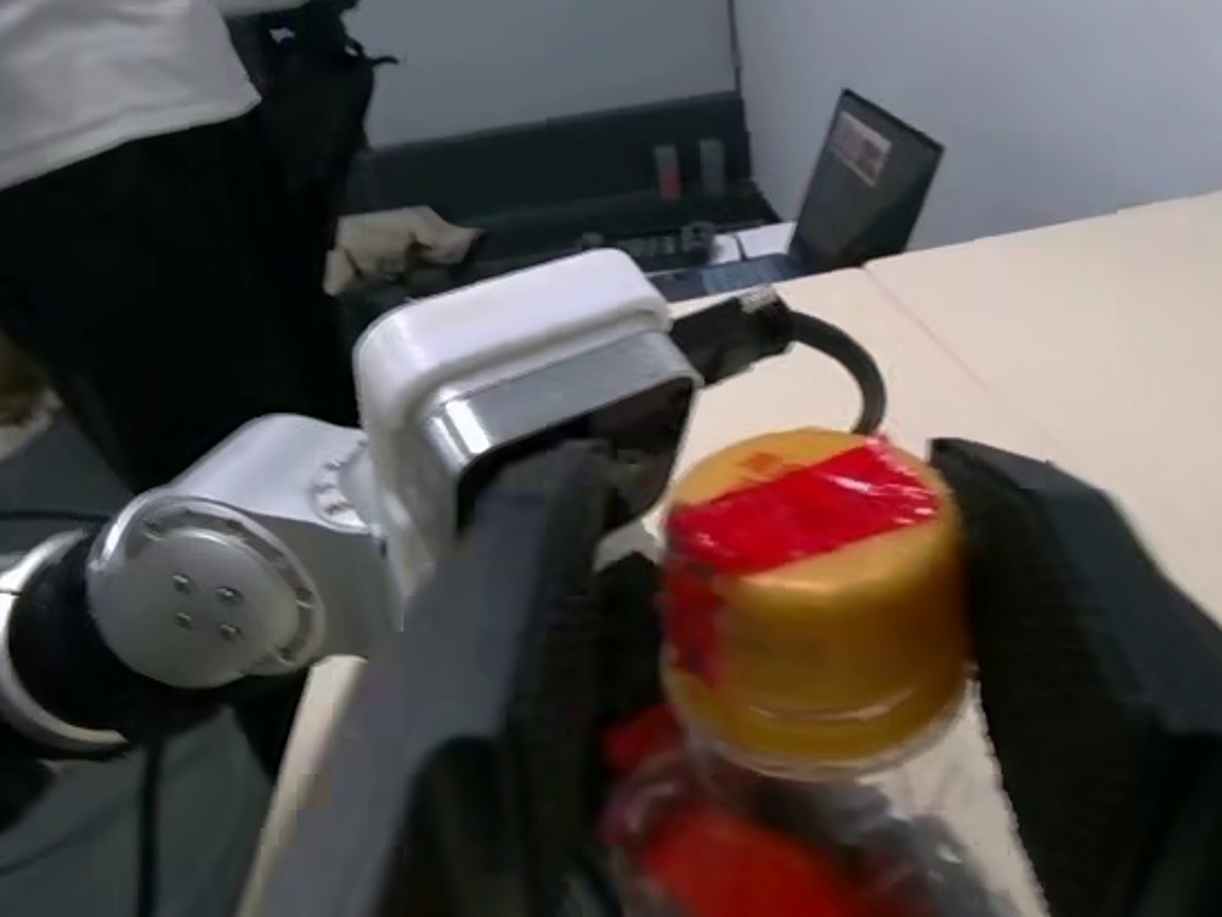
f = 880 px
For an observer way out past the laptop and the yellow cap at (815, 596), facing the camera, which would be the foreground object, the yellow cap at (815, 596) or the laptop?
the laptop
Which would a lidar pulse from the camera bounce back from later: the yellow cap at (815, 596) or the laptop?
the laptop
